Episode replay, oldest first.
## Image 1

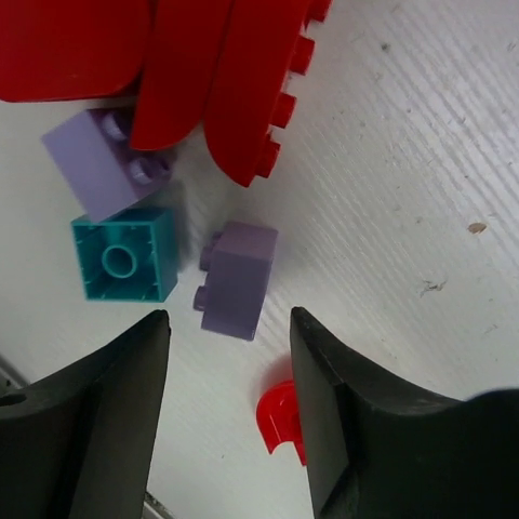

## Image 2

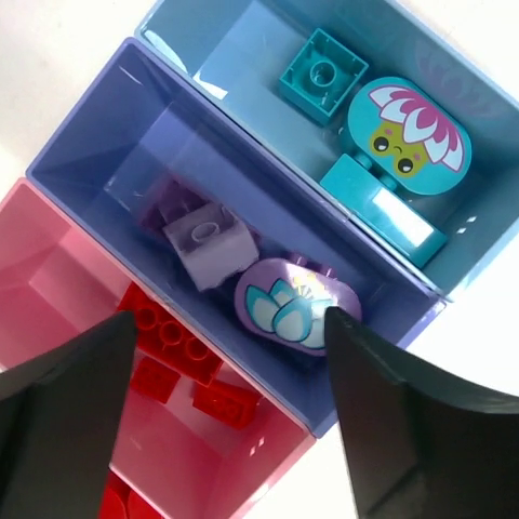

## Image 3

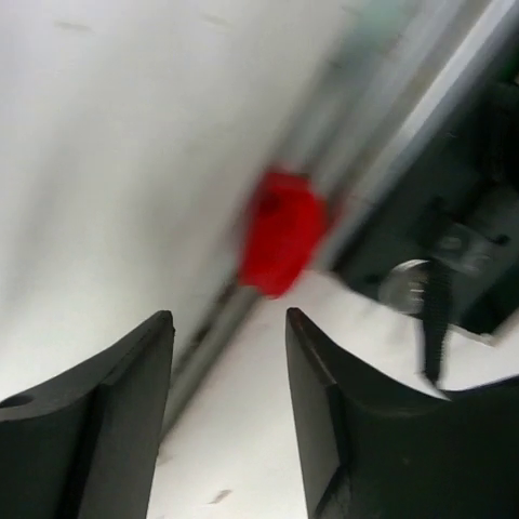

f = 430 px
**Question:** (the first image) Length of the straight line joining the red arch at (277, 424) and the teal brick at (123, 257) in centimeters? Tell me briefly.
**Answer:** The Euclidean distance from the red arch at (277, 424) to the teal brick at (123, 257) measures 9.8cm.

